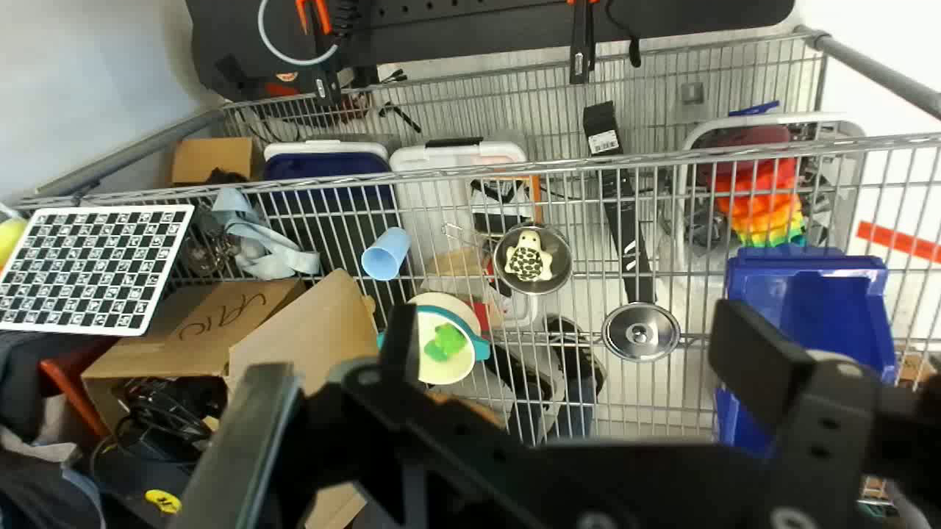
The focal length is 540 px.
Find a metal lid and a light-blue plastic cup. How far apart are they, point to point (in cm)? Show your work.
Metal lid: at (625, 334), depth ≈ 71.2 cm
Light-blue plastic cup: at (386, 256), depth ≈ 68.3 cm
Difference across the image ≈ 32.8 cm
Depth difference = 71.2 − 68.3 = 2.9 cm
Straight-line distance = √(difference across the image² + depth difference²) = √(32.8² + 2.9²) = 32.9 cm
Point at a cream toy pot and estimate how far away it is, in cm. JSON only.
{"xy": [448, 374], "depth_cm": 75.9}
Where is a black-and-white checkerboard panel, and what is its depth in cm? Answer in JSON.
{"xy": [95, 264], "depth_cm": 77.8}
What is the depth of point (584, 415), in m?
1.484
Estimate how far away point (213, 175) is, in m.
1.218
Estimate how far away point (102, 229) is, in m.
0.809
